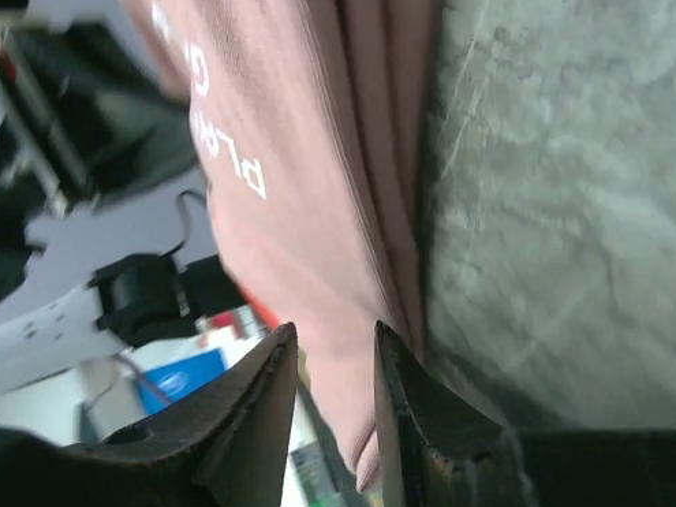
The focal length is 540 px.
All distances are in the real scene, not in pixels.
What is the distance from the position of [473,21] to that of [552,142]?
0.02 meters

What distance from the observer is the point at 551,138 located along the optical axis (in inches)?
2.74

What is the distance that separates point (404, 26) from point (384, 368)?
6.5 cm

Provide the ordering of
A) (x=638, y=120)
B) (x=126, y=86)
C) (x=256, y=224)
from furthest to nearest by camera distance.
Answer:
(x=126, y=86), (x=256, y=224), (x=638, y=120)

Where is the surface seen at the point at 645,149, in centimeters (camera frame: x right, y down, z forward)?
(3.3, -1.1, 5.6)

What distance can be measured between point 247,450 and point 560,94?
0.220 feet

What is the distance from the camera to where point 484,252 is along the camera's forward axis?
95 millimetres

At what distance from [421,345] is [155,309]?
0.42 metres

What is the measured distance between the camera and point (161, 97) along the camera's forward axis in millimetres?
270

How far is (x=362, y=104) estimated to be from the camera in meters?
0.10

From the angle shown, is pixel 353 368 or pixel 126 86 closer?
pixel 353 368

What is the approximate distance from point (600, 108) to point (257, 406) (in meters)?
0.07

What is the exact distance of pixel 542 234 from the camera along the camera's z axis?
0.08 metres

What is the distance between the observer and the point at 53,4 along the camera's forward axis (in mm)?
610

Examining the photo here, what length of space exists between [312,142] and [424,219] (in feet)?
0.09

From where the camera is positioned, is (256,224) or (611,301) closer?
(611,301)

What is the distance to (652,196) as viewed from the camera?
57 millimetres

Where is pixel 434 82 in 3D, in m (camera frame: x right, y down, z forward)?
(0.017, -0.029, 0.093)

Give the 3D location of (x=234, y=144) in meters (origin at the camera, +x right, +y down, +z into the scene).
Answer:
(-0.031, -0.033, 0.162)

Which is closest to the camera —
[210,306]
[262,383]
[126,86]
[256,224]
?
[262,383]

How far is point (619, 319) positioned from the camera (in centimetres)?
6.8

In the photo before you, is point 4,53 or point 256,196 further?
point 4,53

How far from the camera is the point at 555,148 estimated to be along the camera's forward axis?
0.07m
